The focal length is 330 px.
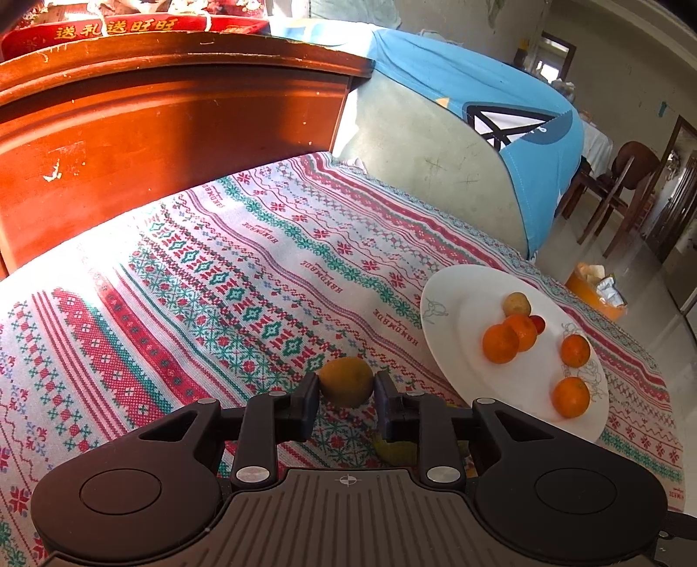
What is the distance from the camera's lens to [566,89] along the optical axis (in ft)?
5.057

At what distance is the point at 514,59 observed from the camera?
1.934m

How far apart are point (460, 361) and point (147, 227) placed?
0.867 feet

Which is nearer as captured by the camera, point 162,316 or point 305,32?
point 162,316

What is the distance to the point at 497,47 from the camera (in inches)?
60.20

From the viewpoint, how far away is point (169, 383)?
0.153m

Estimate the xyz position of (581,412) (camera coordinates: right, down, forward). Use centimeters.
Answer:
(17.4, 8.3, 19.0)

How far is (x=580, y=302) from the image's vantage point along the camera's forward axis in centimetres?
34.4

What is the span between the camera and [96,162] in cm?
17.5

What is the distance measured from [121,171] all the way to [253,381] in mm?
201

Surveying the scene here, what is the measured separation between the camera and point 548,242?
1572 millimetres

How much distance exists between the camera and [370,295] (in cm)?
24.5

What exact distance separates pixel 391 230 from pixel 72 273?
0.978ft

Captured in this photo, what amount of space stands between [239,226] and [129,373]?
16.1 cm

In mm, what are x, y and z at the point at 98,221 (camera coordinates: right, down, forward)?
(-208, -66, 204)

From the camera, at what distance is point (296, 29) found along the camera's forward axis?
0.384 metres

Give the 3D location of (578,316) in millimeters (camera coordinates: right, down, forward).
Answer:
(269, 17, 315)

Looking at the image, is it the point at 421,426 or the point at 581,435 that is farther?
the point at 581,435

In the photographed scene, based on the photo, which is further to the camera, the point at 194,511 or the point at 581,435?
the point at 581,435

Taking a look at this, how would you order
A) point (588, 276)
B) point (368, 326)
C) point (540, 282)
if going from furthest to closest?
point (588, 276) → point (540, 282) → point (368, 326)

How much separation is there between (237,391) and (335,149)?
40.4 centimetres

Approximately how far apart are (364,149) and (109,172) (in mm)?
340

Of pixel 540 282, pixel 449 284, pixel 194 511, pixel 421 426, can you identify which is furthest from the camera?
pixel 540 282
